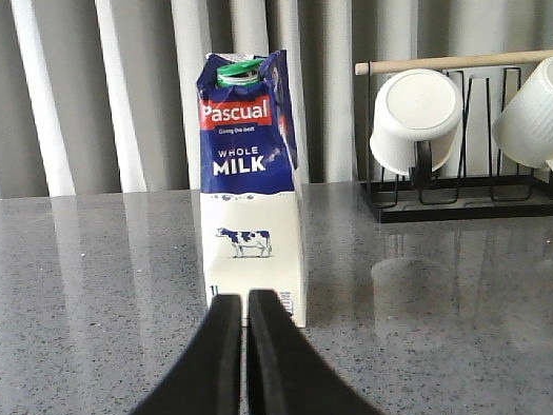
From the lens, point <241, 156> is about 35 cm away.
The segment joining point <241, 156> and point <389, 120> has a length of 24 cm.
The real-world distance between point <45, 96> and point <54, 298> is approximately 40 cm.
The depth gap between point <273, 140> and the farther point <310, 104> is 42 cm.
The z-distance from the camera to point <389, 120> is 54 cm.
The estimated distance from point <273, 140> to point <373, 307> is 16 cm.
